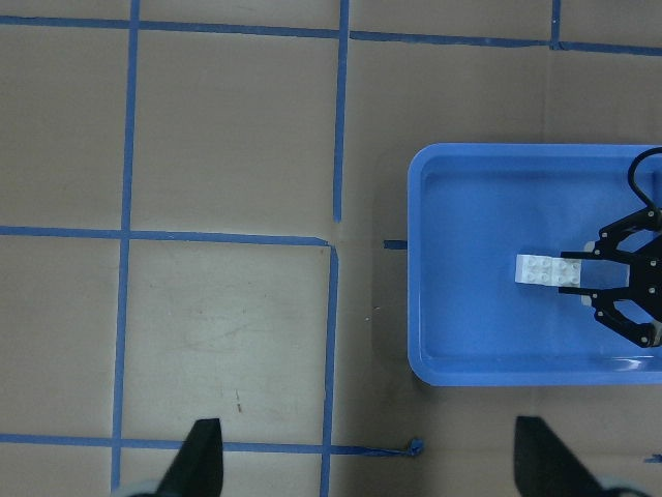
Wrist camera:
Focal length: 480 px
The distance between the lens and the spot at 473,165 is 54.9 cm.
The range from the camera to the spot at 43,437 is 55.0 cm.
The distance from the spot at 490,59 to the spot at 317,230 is 28.4 cm.
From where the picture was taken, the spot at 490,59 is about 56.0 cm away.
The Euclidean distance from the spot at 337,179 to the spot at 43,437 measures 45.0 cm.
